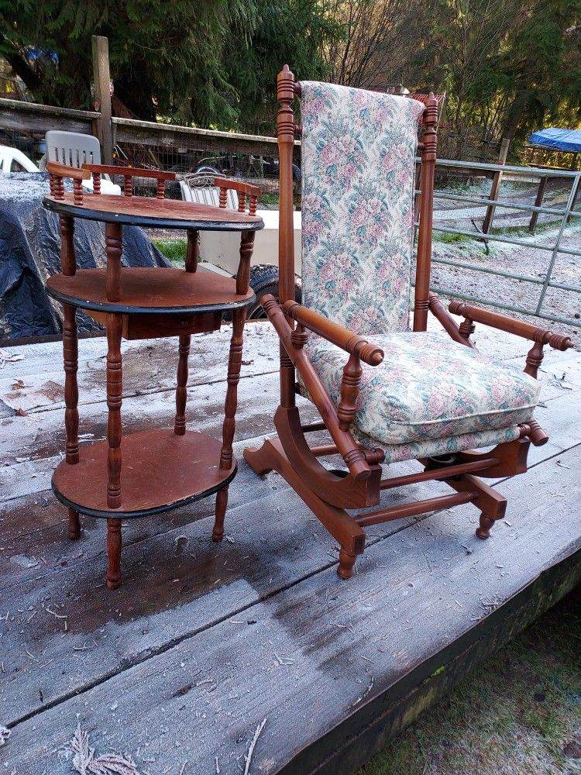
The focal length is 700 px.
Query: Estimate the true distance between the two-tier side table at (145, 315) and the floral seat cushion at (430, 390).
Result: 0.55 meters
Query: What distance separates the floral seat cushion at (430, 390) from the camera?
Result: 1.34 meters
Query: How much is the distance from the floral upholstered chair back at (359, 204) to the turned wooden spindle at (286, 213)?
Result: 0.22 meters
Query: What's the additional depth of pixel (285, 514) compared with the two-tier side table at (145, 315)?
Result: 0.35 meters
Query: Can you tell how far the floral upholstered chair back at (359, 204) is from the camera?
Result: 1.68 meters
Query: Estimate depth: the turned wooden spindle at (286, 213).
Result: 1.56 meters
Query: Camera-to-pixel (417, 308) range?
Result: 1.82 meters
